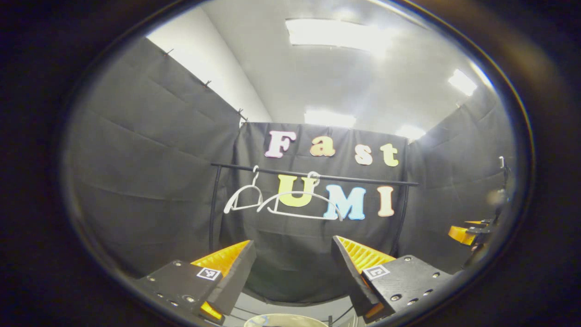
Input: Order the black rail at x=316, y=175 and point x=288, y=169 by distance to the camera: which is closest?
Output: I'd say the black rail at x=316, y=175.
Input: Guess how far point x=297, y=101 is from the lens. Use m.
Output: Point x=297, y=101 sits about 2.870 m away.
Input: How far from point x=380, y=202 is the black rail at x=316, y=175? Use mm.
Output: roughly 903 mm
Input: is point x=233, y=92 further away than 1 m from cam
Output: Yep.
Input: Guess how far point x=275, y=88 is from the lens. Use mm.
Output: I'd say 2504 mm.
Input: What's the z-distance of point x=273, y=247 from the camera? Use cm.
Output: Close to 106.3 cm.
